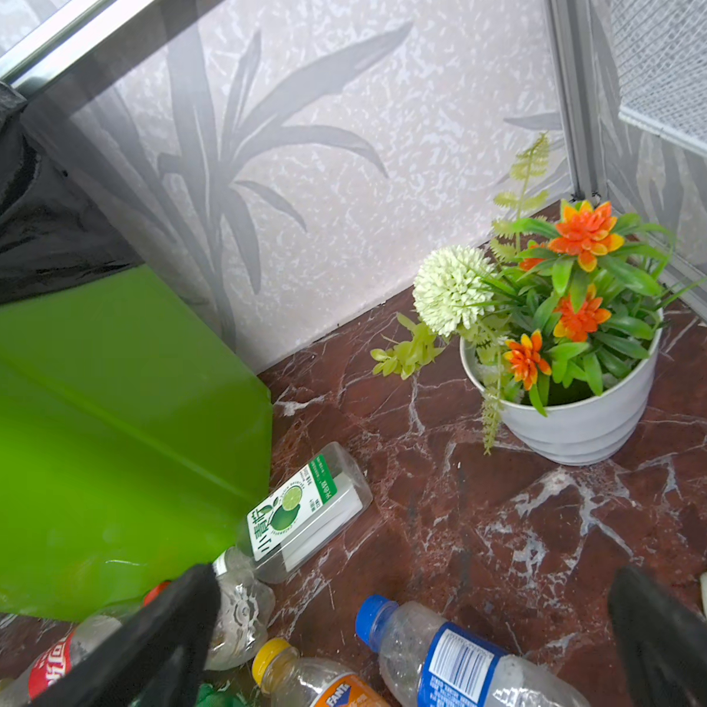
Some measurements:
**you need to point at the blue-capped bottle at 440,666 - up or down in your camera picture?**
Down.

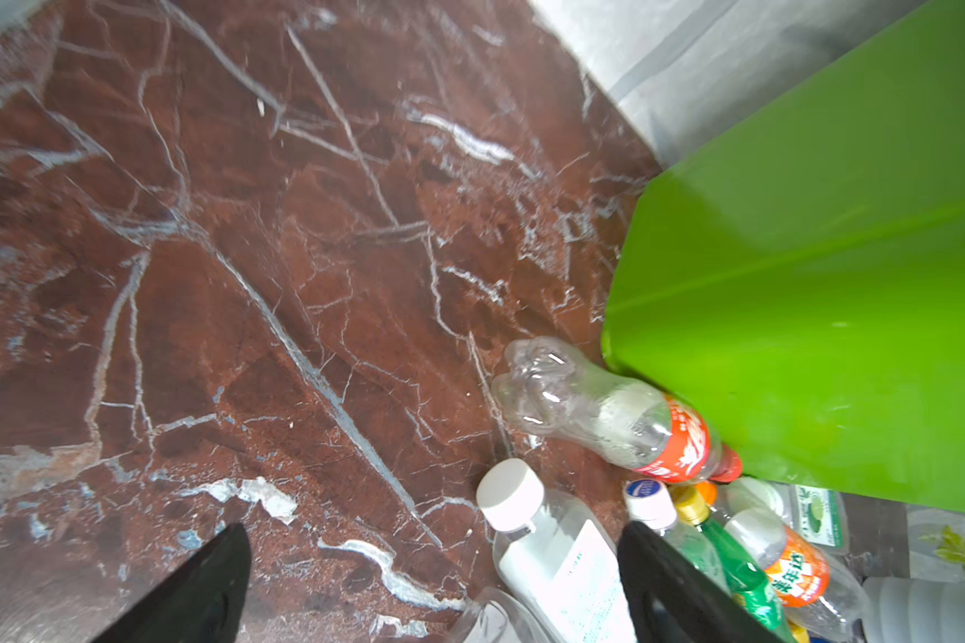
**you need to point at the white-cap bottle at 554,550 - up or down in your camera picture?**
Down.

